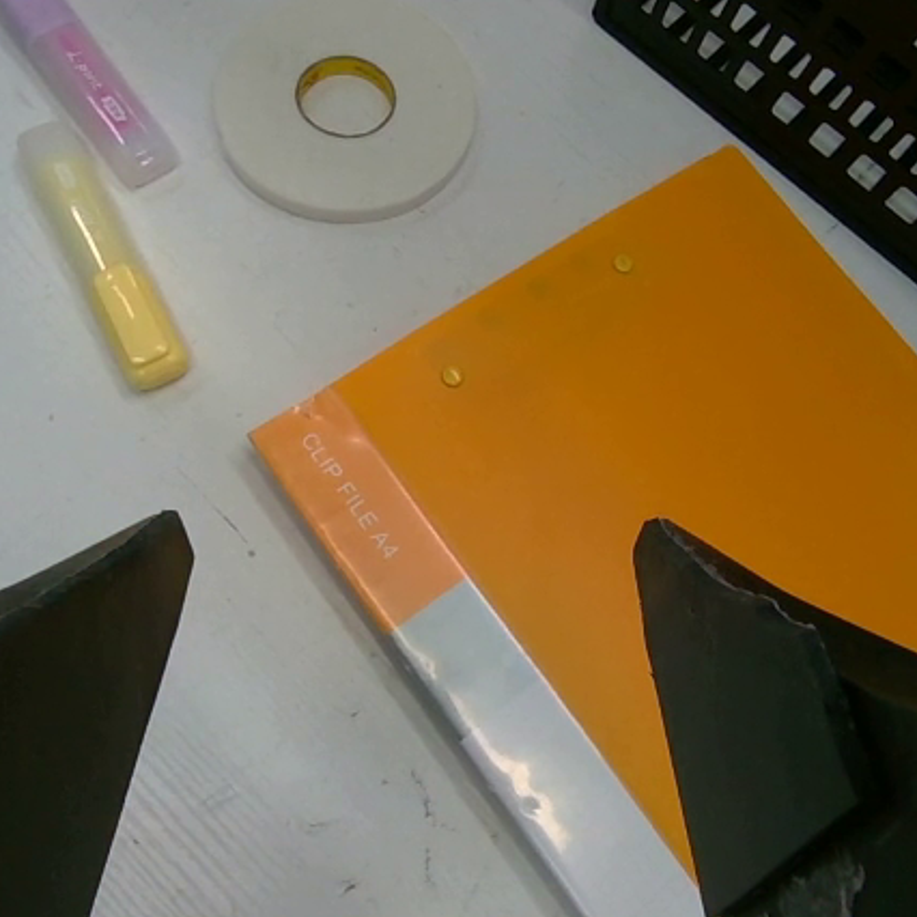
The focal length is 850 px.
If something were placed exactly halfway between the purple highlighter seen at (x=37, y=13) and the tape roll seen at (x=382, y=173), would it appear to the left of the purple highlighter seen at (x=37, y=13)?
=> no
For the purple highlighter seen at (x=37, y=13) to come late in a sideways sweep across the picture, which side should the sweep start on, left or right?
=> right
Is it false or true that the yellow highlighter seen at (x=147, y=345) lies on the side of the tape roll seen at (x=382, y=173) opposite the left?
=> false
Scanning the photo bottom row first and moving up, which gets encountered earlier, the tape roll seen at (x=382, y=173) or the purple highlighter seen at (x=37, y=13)?
=> the tape roll
Someone sees this photo directly on a screen. Which half, right or left, should they look at to find the yellow highlighter seen at (x=147, y=345)?
=> left
